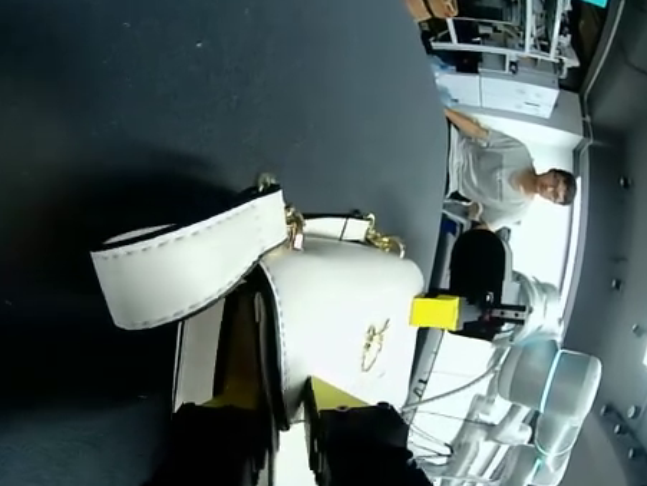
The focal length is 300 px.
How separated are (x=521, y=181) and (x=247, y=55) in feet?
5.569

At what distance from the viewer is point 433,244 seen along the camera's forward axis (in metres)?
0.657

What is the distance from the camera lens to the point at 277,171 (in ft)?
0.463

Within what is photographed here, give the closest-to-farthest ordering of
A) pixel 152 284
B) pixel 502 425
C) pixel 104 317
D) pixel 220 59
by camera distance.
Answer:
pixel 152 284 < pixel 104 317 < pixel 220 59 < pixel 502 425

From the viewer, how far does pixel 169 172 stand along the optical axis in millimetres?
91

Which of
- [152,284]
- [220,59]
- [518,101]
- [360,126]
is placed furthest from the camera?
[518,101]

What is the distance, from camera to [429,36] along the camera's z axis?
297.3 cm

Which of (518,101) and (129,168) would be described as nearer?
(129,168)

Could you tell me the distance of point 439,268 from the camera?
1.068 metres

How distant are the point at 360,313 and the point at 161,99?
12.5 centimetres

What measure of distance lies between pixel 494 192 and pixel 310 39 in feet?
5.304

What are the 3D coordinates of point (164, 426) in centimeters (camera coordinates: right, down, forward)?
(-6.6, 7.8, 9.9)

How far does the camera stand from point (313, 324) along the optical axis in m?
0.108

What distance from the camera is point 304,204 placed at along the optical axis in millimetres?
167

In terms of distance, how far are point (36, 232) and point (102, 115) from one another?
1.51 inches

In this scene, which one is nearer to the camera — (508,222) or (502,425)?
(502,425)

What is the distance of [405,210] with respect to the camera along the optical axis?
370 mm

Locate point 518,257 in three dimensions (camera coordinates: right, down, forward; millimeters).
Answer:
(3176, 147, 4190)

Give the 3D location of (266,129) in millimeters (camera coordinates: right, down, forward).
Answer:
(-25, -52, 130)

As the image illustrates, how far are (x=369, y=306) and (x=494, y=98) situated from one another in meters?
4.825

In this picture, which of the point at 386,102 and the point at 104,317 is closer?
the point at 104,317

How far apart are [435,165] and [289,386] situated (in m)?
0.541

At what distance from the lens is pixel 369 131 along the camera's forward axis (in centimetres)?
23.3
